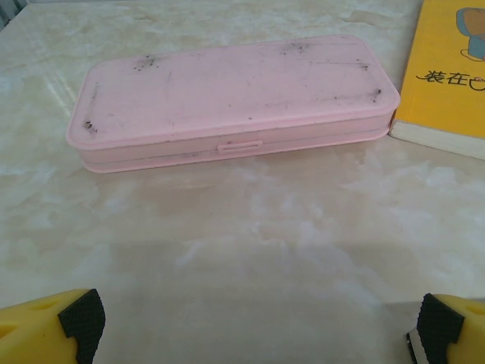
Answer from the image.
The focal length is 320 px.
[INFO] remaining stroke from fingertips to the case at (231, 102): 5.2 in.
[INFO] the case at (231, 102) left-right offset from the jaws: Left by 0.7 in.
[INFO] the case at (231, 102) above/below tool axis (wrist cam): Up by 1.3 in.
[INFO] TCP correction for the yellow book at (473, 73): Right by 6.0 in; up by 1.8 in.
